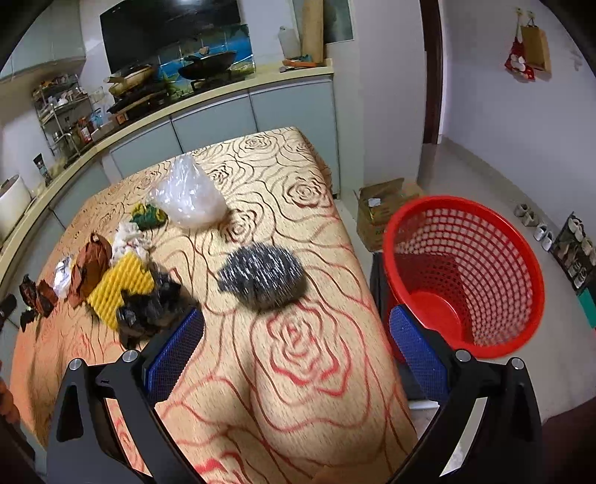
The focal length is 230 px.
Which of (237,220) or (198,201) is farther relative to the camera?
(237,220)

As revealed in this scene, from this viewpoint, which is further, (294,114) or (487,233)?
(294,114)

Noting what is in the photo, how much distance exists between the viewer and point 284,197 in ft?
0.918

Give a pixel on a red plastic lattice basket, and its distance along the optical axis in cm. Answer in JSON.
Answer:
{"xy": [484, 268], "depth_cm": 24.7}

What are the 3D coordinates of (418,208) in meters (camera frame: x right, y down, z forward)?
(0.148, -0.044, 0.248)

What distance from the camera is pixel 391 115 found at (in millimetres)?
764

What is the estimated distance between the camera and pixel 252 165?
360mm

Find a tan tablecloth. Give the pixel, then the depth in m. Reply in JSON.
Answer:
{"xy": [298, 179], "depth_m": 0.306}

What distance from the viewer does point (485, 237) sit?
0.775ft

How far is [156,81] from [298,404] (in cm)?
149.9

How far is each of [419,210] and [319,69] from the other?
92.6 cm

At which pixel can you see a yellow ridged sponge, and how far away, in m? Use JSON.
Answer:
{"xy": [123, 283], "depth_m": 0.178}

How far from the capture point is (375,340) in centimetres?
14.7

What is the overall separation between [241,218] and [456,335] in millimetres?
370

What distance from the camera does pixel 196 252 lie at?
23.7 cm

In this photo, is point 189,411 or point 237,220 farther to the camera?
point 237,220

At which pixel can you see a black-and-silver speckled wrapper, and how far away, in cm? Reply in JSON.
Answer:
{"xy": [263, 275], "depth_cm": 15.6}

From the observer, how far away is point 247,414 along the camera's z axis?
121 mm

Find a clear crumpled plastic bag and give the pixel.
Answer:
(188, 197)

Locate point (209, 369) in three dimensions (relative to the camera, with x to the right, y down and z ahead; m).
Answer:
(-0.065, 0.094, 0.147)

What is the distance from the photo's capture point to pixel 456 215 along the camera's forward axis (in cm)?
25.3

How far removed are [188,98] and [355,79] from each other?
706mm
